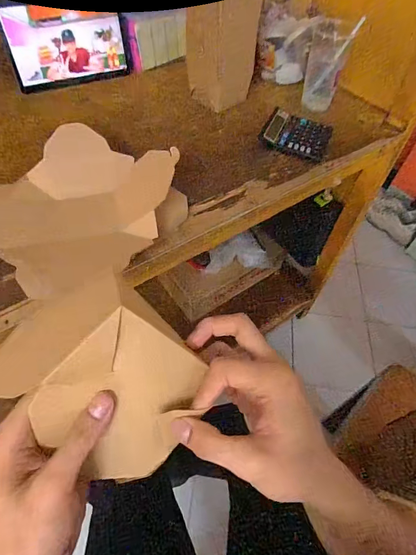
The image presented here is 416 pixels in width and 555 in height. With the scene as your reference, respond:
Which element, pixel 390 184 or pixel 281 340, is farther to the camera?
pixel 390 184

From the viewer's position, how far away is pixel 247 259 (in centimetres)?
117.9

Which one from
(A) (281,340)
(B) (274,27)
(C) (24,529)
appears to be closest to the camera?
(C) (24,529)

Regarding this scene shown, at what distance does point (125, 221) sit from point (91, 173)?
0.330ft

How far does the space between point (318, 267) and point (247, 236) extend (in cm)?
25.5

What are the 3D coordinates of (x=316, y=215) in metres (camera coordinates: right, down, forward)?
(0.317, -0.181, 1.033)

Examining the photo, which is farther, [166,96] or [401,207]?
[401,207]

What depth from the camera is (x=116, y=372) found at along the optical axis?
0.234 m

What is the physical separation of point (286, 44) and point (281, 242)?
0.557 meters

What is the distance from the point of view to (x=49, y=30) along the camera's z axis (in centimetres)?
72.1

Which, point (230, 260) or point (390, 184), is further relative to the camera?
point (390, 184)

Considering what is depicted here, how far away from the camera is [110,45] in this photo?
31.21 inches

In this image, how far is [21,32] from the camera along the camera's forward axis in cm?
70.3

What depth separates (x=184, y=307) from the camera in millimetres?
1160

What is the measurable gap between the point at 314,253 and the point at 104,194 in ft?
2.531

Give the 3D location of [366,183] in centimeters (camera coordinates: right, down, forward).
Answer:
(39.0, -23.0, 86.8)

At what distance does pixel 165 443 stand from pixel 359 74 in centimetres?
86.5

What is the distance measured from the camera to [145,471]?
0.247m

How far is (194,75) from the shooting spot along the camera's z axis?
2.387 ft

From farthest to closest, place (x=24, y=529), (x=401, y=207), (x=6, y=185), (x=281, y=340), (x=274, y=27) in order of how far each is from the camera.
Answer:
(x=401, y=207) > (x=281, y=340) > (x=274, y=27) > (x=6, y=185) > (x=24, y=529)

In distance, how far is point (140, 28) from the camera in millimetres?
791

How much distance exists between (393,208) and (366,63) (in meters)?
1.029

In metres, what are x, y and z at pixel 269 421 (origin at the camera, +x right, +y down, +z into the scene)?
(0.040, 0.094, 0.231)
